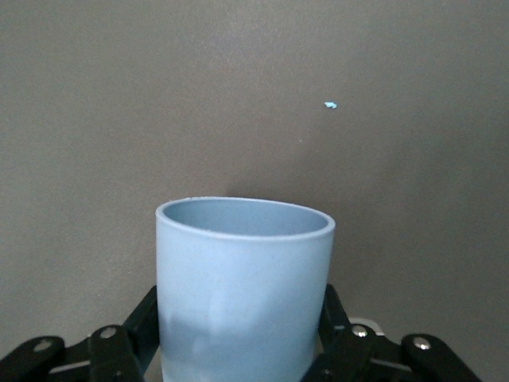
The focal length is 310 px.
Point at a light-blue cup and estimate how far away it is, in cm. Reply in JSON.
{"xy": [242, 263], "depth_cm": 9.8}
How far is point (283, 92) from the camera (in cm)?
19.2
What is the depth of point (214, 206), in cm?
16.5
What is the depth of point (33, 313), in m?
0.186
